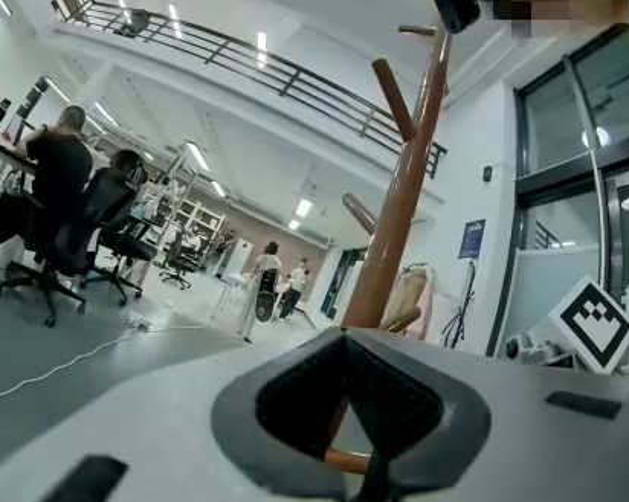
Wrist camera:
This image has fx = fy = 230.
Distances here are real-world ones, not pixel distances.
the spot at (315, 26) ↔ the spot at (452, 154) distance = 3.47 metres
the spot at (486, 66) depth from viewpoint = 2.32 metres
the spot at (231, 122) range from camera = 2.83 metres
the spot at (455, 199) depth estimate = 2.74 metres
